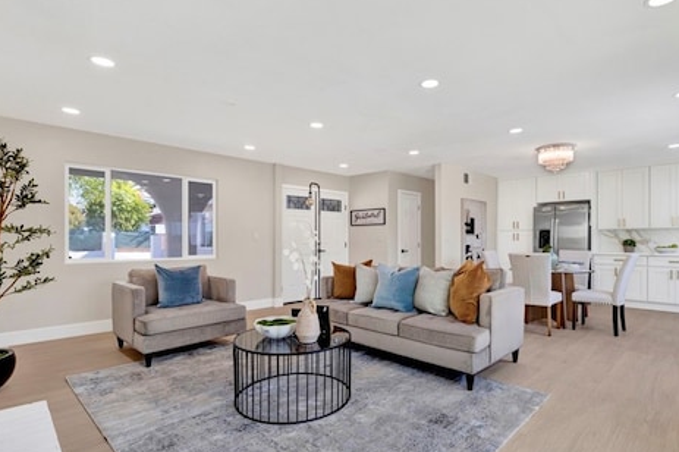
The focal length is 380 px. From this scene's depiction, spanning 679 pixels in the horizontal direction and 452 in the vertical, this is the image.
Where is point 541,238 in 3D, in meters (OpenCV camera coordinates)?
(3.88, 0.25, 6.94)

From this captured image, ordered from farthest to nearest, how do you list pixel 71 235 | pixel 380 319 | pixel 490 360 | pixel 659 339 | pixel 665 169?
1. pixel 665 169
2. pixel 71 235
3. pixel 659 339
4. pixel 380 319
5. pixel 490 360

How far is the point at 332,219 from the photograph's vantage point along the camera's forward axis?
7238mm

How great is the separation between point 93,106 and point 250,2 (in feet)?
8.39

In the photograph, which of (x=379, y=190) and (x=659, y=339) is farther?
(x=379, y=190)

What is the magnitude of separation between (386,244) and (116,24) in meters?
5.20

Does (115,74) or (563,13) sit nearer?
(563,13)

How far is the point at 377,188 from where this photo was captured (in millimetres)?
7080

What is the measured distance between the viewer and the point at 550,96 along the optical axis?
328 cm

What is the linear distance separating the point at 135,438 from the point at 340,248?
532cm

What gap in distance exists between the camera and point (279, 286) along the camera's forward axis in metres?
6.44

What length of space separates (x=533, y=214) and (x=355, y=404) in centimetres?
603

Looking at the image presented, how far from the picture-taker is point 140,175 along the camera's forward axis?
17.1 ft

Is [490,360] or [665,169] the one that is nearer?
[490,360]

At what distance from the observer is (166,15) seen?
231 centimetres

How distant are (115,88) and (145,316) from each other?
2.01m

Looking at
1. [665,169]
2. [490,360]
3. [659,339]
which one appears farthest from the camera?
[665,169]

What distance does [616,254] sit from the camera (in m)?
6.05

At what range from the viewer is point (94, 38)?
2600 mm

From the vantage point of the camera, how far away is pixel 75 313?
4.61m

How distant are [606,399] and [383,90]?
2.93m

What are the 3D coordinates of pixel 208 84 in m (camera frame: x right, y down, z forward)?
(-1.06, -1.15, 3.27)

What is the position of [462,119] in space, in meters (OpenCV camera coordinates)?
(1.33, -1.12, 4.01)
